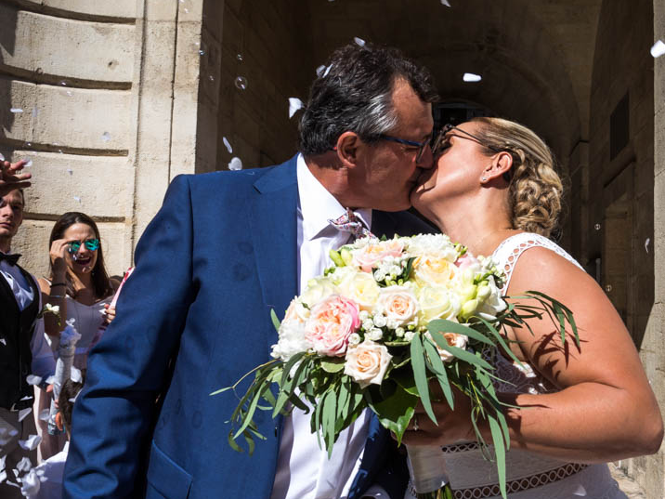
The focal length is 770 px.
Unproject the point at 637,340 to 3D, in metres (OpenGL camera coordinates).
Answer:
(3.91, -1.16, -9.40)

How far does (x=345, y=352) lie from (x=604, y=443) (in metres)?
0.56

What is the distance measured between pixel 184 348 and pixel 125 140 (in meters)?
3.88

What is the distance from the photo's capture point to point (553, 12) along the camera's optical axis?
10974 millimetres

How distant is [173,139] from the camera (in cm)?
553

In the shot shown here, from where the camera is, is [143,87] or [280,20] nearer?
[143,87]

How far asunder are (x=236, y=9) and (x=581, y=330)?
672 centimetres

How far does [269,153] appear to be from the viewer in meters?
10.1

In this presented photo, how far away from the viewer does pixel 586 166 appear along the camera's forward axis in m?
11.5

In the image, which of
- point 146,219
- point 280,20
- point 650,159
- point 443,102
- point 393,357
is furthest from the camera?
point 443,102

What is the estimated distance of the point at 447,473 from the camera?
1735 millimetres

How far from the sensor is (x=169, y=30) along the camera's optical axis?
5629mm

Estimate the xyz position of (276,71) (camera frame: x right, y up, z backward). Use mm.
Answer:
(-643, 2240, -10365)

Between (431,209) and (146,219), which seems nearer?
(431,209)

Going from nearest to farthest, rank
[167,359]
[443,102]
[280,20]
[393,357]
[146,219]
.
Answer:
[393,357]
[167,359]
[146,219]
[280,20]
[443,102]

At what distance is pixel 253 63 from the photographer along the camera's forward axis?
30.0 feet

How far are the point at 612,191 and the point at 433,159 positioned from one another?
27.8 ft

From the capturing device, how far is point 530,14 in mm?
11176

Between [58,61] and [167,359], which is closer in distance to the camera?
[167,359]

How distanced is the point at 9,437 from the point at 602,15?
9.19m

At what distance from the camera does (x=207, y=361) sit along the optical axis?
6.16ft

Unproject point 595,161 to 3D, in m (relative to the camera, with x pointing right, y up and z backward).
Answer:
(3.81, 1.30, -10.86)

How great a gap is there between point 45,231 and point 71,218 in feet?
3.67
